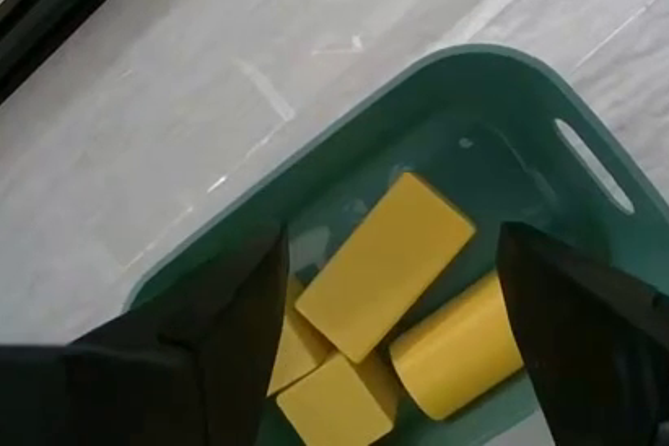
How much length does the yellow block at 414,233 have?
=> 6.1cm.
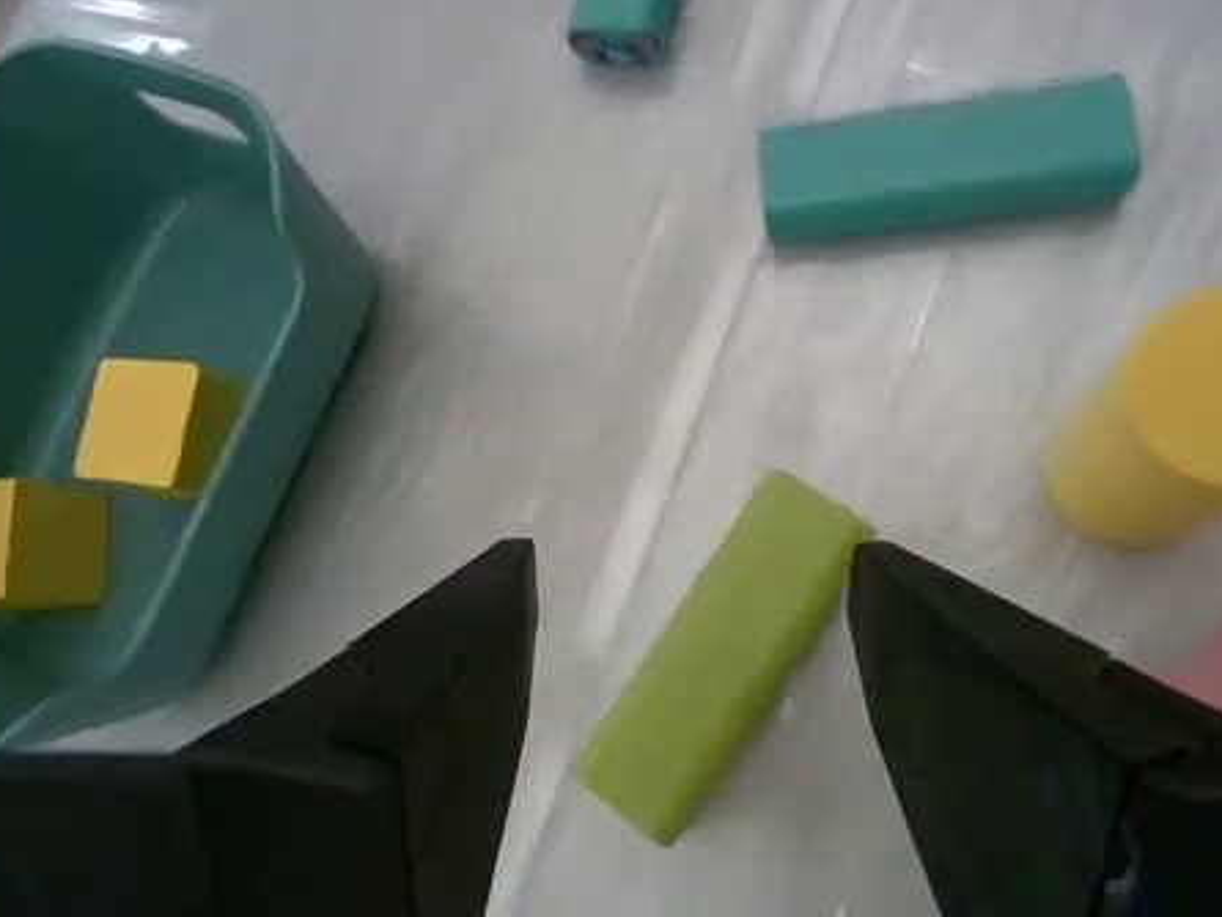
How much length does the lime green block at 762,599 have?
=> 7.6cm.
